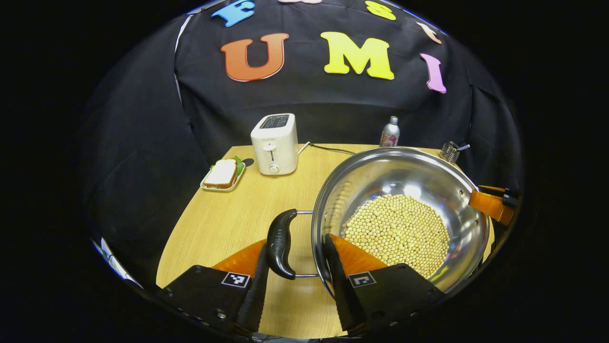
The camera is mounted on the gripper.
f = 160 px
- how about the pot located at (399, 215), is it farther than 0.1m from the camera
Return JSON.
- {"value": true}
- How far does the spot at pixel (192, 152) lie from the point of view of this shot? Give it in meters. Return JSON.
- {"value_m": 0.609}
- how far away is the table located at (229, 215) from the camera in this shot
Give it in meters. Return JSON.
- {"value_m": 0.346}
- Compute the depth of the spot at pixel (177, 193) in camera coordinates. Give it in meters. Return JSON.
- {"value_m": 0.548}
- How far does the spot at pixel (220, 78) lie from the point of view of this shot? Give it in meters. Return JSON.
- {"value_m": 0.460}
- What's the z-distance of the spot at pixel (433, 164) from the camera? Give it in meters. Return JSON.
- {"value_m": 0.182}
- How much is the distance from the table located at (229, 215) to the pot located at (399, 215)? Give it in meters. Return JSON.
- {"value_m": 0.376}
